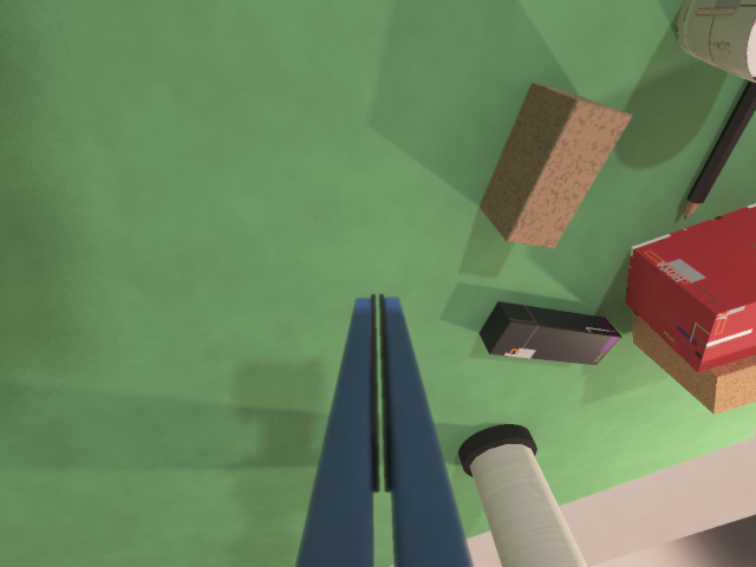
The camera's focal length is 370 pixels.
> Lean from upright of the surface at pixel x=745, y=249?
0°
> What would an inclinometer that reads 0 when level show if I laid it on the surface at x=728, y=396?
10°
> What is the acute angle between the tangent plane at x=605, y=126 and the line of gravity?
90°
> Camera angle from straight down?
38°
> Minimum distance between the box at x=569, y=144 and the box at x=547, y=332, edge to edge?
7.8 centimetres
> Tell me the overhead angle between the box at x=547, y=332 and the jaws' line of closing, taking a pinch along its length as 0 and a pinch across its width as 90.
17°
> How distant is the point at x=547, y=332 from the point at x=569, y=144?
16.3 centimetres
